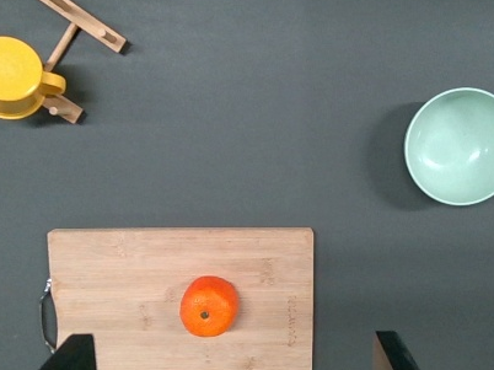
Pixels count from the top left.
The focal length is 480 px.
* **the orange at pixel x=208, y=306 grasp width (cm):** 6.9
* **camera-to-orange at pixel x=208, y=306 distance (cm):** 54.6
